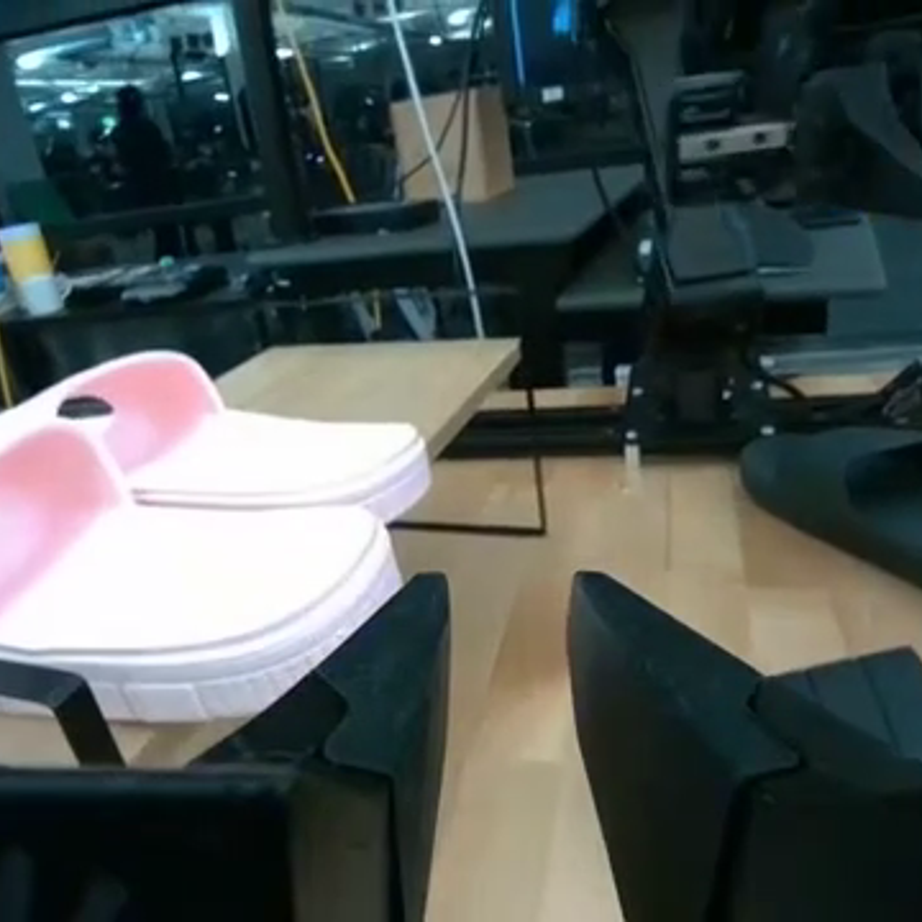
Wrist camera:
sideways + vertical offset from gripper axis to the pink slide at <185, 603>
8.3 centimetres to the left, 6.2 centimetres down
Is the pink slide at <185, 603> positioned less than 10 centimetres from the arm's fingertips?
no
